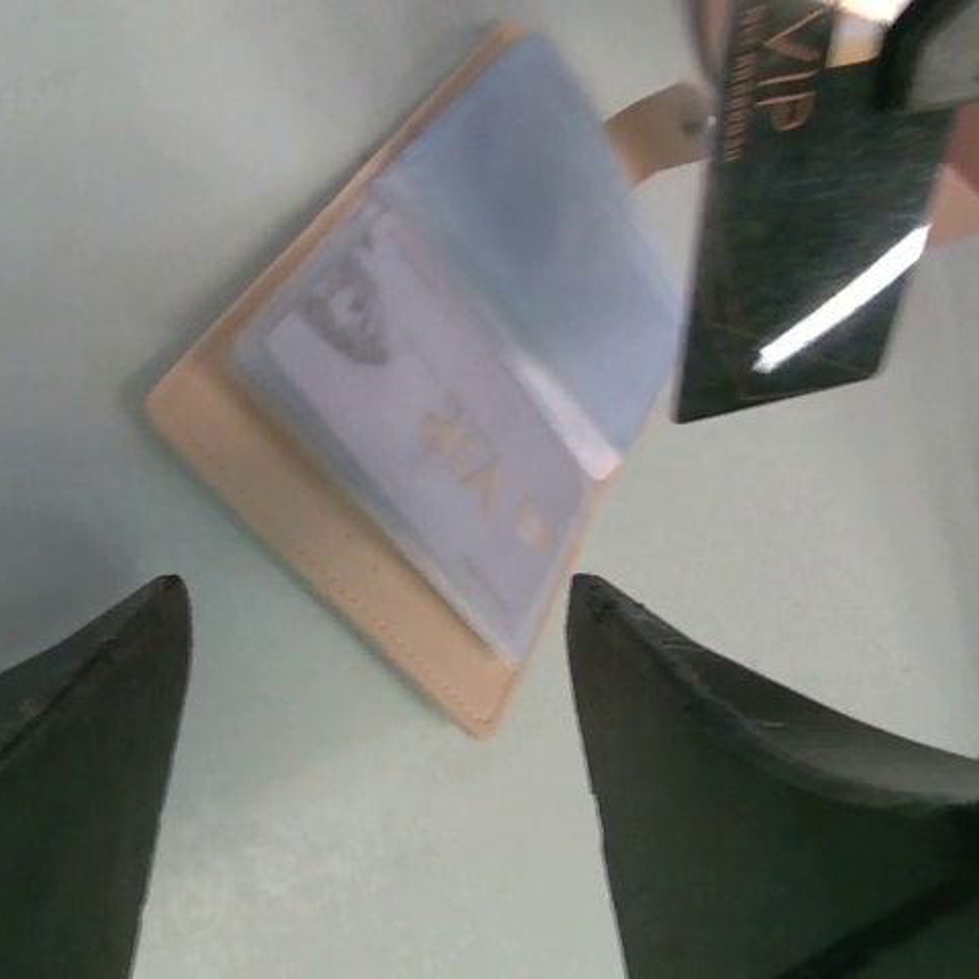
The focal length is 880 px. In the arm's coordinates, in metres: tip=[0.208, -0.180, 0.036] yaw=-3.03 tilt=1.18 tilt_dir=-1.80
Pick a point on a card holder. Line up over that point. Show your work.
Card holder: pixel (217, 419)
Going straight down, the gripper lands at: (278, 604)
Error right in the image ≈ -0.015 m
Error up in the image ≈ 0.036 m
Image right, in the arm's axes = (cos(yaw), sin(yaw)) = (cos(-3.03), sin(-3.03)) = (-0.994, -0.111)
Image up, in the arm's axes = (-sin(yaw), cos(yaw)) = (0.111, -0.994)
Move = error right * image right + error up * image up = -0.015 * (-0.994, -0.111) + 0.036 * (0.111, -0.994) = (0.019, -0.034) m
Target = tip + move = (0.208, -0.180) + (0.019, -0.034) = (0.227, -0.214) m
Distance to move = sqrt(0.019^2 + (-0.034)^2) = 0.039 m
Lined up before moving (within 0.02 m)? 0.039 >= 0.02, so no
